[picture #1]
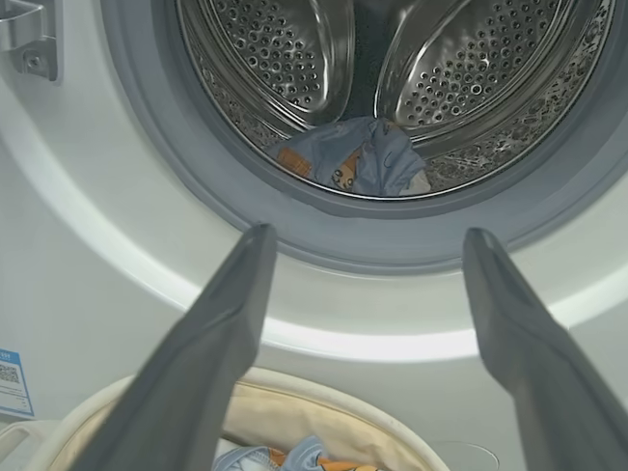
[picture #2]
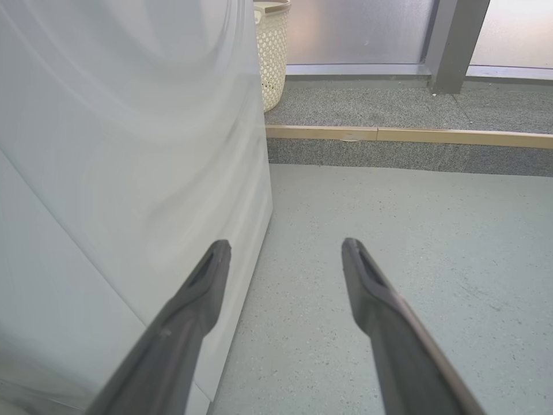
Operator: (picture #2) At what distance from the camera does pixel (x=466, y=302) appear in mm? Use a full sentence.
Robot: The camera sees pixel (x=466, y=302) at a depth of 499 mm.
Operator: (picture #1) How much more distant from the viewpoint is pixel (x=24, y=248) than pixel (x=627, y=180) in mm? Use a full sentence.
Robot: The range offset of pixel (x=24, y=248) beyond pixel (x=627, y=180) is 83 mm.
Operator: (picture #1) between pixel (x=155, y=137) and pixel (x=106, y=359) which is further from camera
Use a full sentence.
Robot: From the camera's viewpoint, the farther of pixel (x=155, y=137) and pixel (x=106, y=359) is pixel (x=106, y=359).
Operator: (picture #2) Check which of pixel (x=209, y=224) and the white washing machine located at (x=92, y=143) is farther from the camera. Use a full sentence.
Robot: Comparing how far pixel (x=209, y=224) and the white washing machine located at (x=92, y=143) are from the camera, the farther is pixel (x=209, y=224).
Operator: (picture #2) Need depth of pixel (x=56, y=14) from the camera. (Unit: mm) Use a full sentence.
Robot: Looking through the camera, pixel (x=56, y=14) is about 140 mm away.
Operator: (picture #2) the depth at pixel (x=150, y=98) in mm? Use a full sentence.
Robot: The estimated depth of pixel (x=150, y=98) from the camera is 220 mm.
